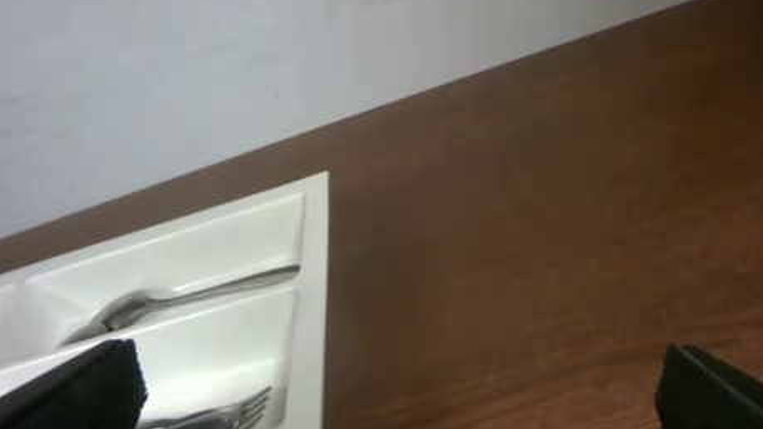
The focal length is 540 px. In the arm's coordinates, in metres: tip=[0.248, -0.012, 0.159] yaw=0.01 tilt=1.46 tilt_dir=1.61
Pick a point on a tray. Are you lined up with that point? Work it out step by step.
Tray: at (313, 373)
Where the gripper would land if it went straight down: below the image
Offset right in the image ~ -0.080 m
Offset up in the image ~ 0.109 m
Image right, in the arm's axes = (cos(yaw), sin(yaw)) = (cos(0.01), sin(0.01)) = (1.000, 0.010)
Image up, in the arm's axes = (-sin(yaw), cos(yaw)) = (-0.010, 1.000)
Move = offset right * image right + offset up * image up = -0.080 * (1.000, 0.010) + 0.109 * (-0.010, 1.000) = (-0.081, 0.108) m
Target = tip + move = (0.248, -0.012) + (-0.081, 0.108) = (0.167, 0.096) m
Length of the move = sqrt((-0.081)**2 + 0.108**2) = 0.135 m
Lined up (within 0.02 m)? 0.135 >= 0.02, so no
